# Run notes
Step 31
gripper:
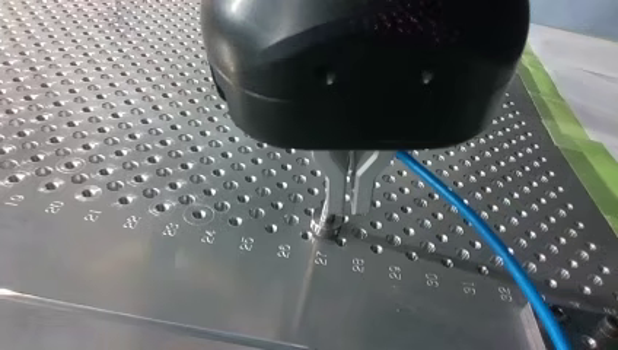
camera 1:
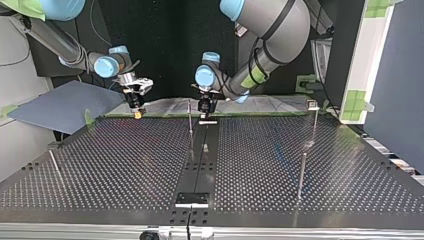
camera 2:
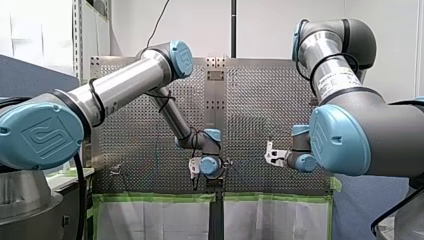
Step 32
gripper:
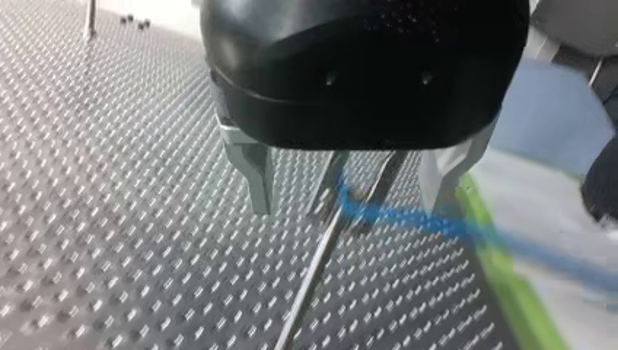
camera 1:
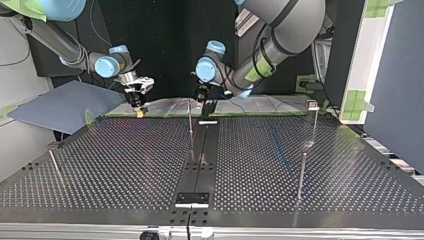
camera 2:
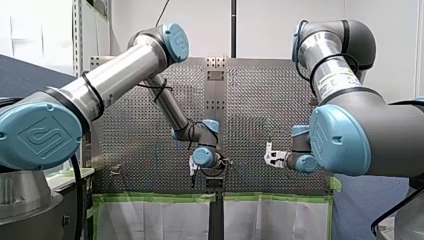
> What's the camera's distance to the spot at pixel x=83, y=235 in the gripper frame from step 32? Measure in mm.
Depth: 300 mm.
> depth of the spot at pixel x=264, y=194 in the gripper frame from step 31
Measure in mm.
About 271 mm.
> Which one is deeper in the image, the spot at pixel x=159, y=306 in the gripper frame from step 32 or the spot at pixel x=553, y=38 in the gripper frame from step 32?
It would be the spot at pixel x=553, y=38 in the gripper frame from step 32.
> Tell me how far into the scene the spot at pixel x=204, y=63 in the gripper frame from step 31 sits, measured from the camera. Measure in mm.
Somewhere near 392 mm.
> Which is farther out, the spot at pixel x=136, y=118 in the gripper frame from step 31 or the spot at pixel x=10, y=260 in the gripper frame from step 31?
The spot at pixel x=136, y=118 in the gripper frame from step 31 is farther.
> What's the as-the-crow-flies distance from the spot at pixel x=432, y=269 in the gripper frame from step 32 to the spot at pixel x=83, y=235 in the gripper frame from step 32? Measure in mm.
I'd say 287 mm.
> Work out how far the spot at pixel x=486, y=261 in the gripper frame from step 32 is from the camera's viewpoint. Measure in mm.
The depth is 449 mm.
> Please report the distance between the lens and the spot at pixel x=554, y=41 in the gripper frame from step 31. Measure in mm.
Around 671 mm.
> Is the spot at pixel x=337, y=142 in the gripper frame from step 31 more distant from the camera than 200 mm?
No
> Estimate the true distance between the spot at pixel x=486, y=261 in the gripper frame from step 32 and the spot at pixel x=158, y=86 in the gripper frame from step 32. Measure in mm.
approx 432 mm
